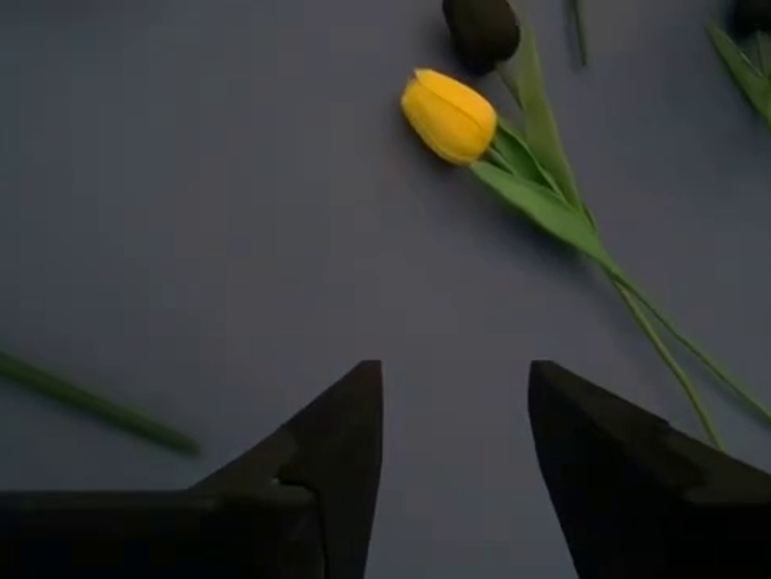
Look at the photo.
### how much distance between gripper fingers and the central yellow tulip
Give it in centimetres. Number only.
16.2

